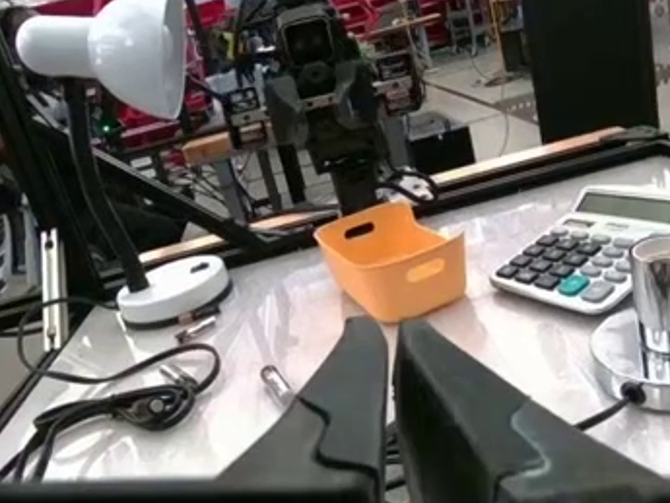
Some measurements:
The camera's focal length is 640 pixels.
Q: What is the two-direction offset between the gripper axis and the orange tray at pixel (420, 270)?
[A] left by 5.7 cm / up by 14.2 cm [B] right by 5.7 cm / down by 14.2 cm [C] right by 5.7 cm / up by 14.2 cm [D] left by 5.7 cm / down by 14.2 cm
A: B
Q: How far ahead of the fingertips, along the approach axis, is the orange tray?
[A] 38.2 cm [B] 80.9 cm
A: A
